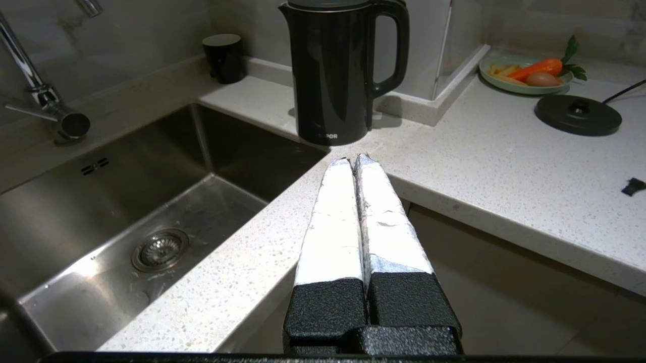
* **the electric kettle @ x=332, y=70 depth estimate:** 0.510 metres
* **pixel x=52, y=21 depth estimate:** 0.565 metres
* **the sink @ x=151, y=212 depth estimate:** 0.709 metres
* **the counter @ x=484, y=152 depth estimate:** 0.571 metres
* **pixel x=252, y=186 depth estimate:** 0.763 metres
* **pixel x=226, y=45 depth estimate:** 0.737 metres
